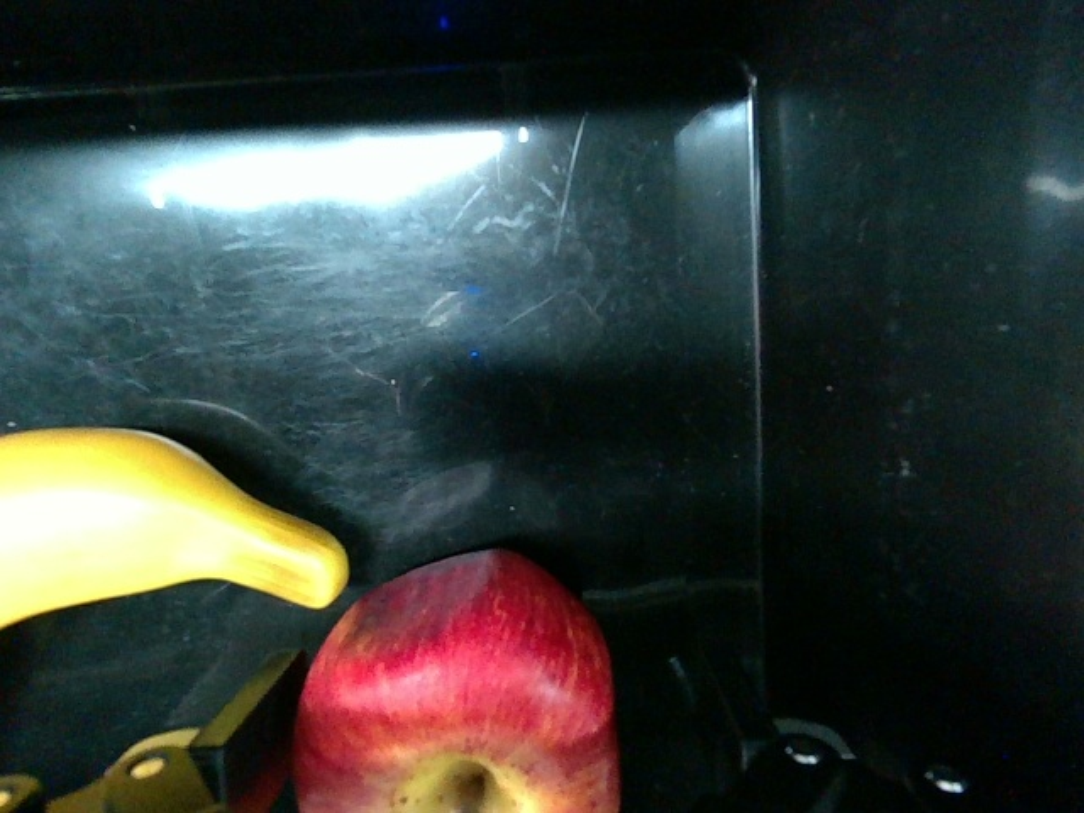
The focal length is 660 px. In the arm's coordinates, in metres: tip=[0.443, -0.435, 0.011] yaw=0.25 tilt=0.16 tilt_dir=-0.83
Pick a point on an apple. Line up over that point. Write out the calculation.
Apple: at (458, 695)
Going straight down, the gripper lands at: (505, 662)
Offset right in the image ≈ -0.008 m
Offset up in the image ≈ 0.022 m, ignoring height (the point only appears below the landing spot because of the viewpoint)
Image right, in the arm's axes = (cos(yaw), sin(yaw)) = (cos(0.25), sin(0.25)) = (0.969, 0.247)
Image up, in the arm's axes = (-sin(yaw), cos(yaw)) = (-0.247, 0.969)
Move = offset right × image right + offset up × image up = -0.008 × (0.969, 0.247) + 0.022 × (-0.247, 0.969) = (-0.013, 0.019) m
Target = tip + move = (0.443, -0.435) + (-0.013, 0.019) = (0.430, -0.416) m
Distance to move = √((-0.013)² + 0.019²) = 0.023 m
Lined up to begin with (within 0.02 m)? 0.023 ≥ 0.02, so no
